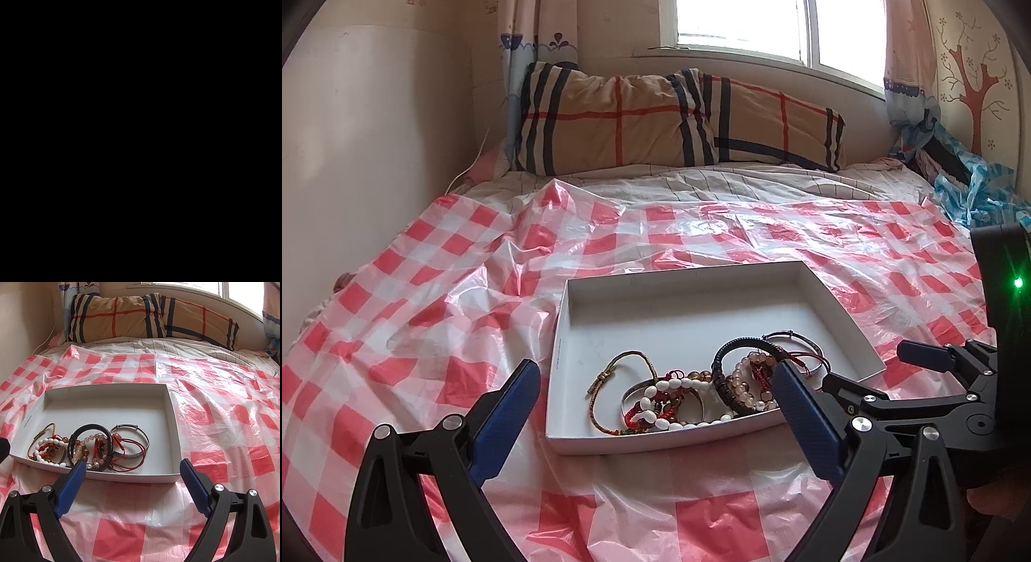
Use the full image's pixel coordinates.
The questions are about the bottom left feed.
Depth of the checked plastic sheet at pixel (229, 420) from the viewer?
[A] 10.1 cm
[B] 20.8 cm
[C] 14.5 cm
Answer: B
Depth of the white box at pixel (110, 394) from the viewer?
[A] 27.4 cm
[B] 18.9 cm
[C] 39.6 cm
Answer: A
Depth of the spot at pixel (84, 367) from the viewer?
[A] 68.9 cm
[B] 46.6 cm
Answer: B
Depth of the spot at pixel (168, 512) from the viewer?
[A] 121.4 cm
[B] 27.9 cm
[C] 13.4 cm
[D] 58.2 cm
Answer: C
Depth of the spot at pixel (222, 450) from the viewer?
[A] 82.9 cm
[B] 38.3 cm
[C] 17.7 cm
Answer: C
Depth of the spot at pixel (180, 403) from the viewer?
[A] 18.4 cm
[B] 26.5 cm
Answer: B
